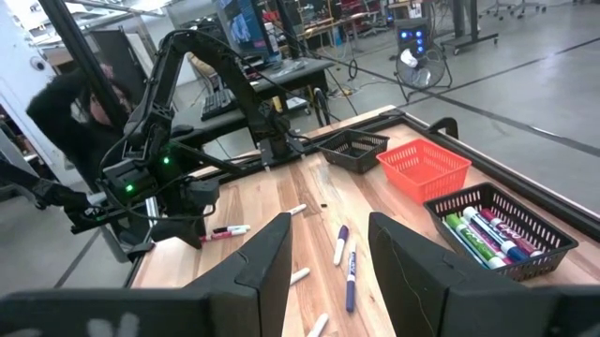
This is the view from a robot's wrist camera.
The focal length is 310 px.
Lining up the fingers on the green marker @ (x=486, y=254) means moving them 23 cm to the right and 19 cm down.
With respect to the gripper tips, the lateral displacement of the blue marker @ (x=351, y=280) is 6 cm to the right.
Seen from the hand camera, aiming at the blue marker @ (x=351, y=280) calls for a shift down.
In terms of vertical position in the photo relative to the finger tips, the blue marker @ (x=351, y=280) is further down.
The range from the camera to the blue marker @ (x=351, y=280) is 44 cm.
